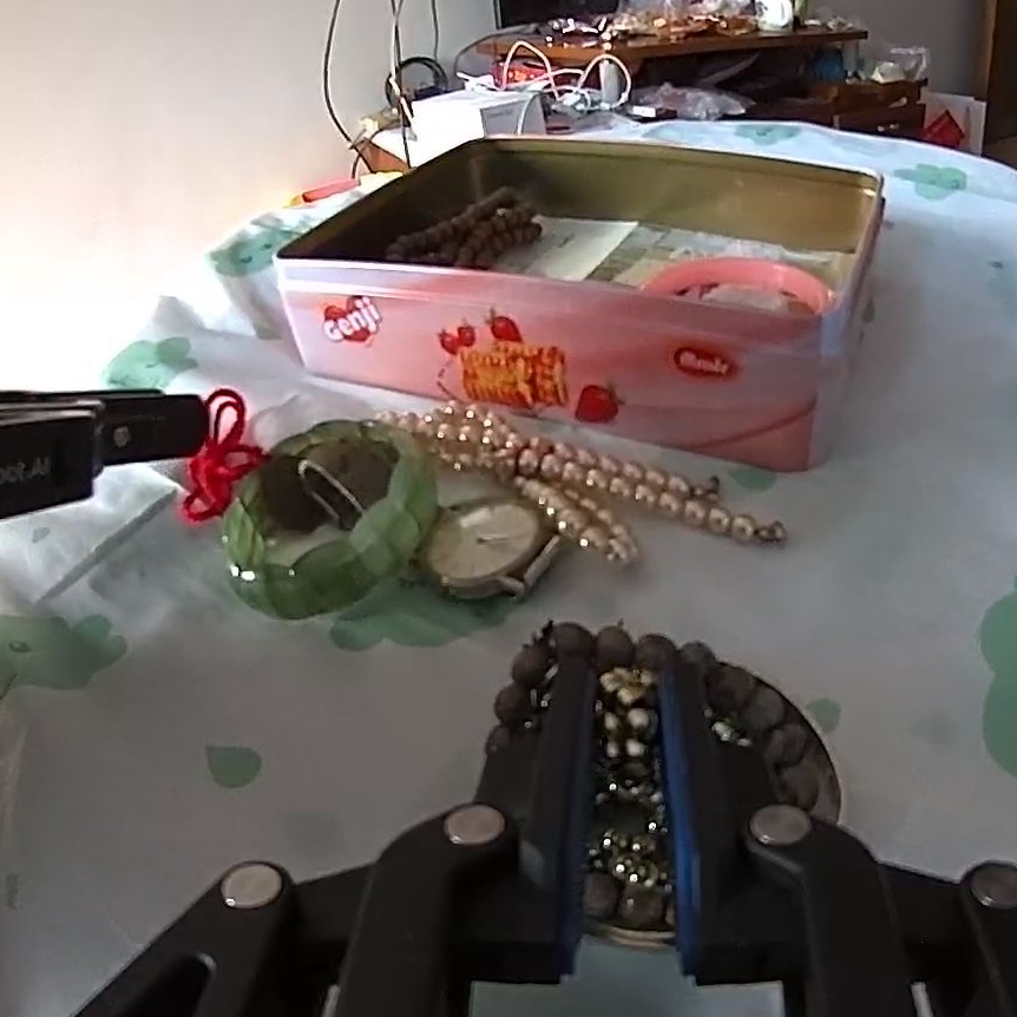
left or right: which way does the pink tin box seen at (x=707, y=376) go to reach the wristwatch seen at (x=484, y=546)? left
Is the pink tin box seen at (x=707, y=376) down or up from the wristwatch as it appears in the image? up
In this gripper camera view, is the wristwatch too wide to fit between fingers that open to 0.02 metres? yep
